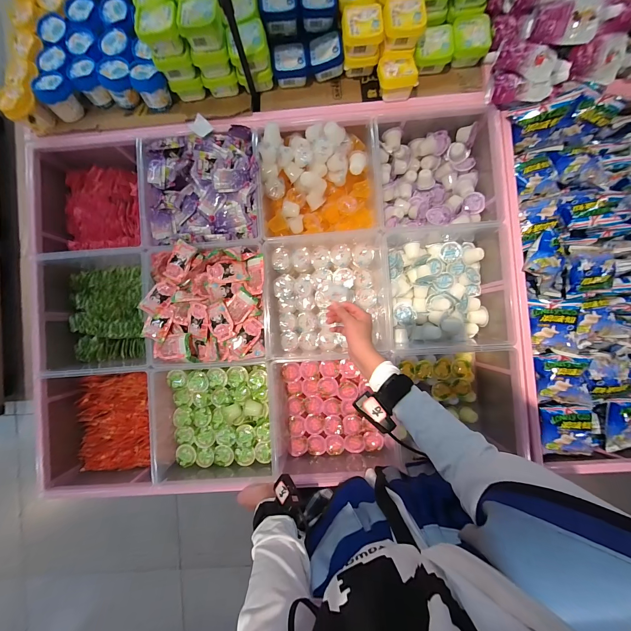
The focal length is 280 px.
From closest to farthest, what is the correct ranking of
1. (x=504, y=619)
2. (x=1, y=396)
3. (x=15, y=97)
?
(x=504, y=619) → (x=15, y=97) → (x=1, y=396)

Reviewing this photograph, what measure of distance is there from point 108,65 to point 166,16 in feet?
0.558

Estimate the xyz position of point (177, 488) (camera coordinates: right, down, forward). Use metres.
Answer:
(-0.285, 0.359, 0.579)

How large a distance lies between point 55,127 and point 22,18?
20.4cm

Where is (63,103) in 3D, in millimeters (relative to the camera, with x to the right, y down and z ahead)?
(-519, -436, 575)

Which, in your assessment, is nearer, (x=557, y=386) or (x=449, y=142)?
(x=557, y=386)

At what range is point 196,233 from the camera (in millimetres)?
598

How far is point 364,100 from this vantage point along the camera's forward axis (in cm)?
59.8

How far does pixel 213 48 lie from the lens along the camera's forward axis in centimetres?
52.2

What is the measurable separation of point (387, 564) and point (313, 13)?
0.862 metres

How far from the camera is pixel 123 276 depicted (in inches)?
26.57

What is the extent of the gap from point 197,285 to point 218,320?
0.082 m

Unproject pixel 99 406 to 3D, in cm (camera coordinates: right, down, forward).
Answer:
(-51.8, 21.8, 66.9)

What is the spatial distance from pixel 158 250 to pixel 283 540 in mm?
577

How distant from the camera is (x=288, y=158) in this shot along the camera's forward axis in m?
0.606

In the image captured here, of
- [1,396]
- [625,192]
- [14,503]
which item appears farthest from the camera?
[14,503]

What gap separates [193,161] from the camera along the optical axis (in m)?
0.599

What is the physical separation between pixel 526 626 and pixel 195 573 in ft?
5.696

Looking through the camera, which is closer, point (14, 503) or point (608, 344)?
point (608, 344)

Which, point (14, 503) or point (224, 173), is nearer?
point (224, 173)

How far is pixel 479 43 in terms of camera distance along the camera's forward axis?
55.4 centimetres

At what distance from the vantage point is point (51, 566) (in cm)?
147.9

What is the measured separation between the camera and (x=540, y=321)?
0.569 metres
